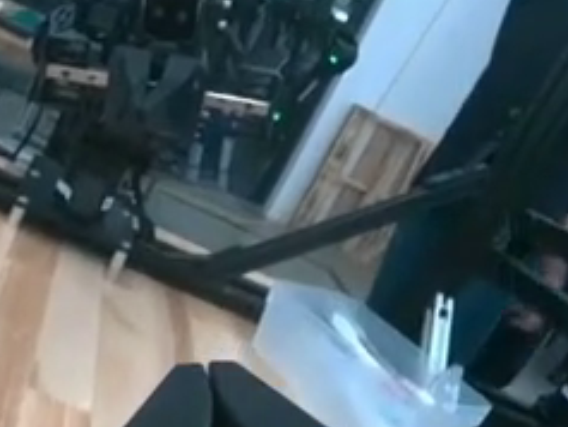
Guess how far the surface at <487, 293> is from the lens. 95.0 centimetres
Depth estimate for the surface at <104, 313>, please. 62.7 centimetres
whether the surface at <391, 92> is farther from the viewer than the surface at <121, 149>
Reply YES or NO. YES
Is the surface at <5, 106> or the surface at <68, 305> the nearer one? The surface at <68, 305>
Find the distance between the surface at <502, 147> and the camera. 80.0 centimetres
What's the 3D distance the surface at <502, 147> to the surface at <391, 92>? 393.6 centimetres
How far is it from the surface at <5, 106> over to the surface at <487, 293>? 258.6 centimetres
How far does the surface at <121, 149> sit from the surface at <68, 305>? 19.3 centimetres
